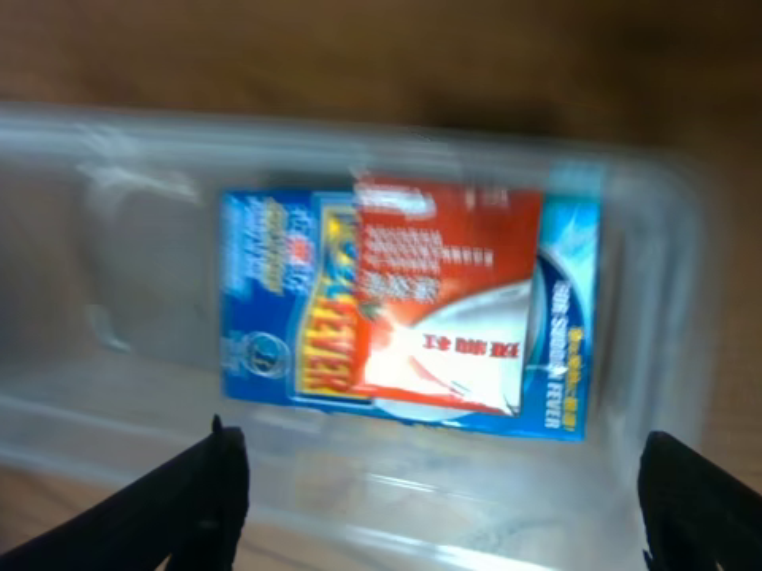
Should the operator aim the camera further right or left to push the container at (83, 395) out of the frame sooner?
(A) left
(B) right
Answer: (B) right
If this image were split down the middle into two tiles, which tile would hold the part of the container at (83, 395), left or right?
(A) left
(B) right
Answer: (A) left
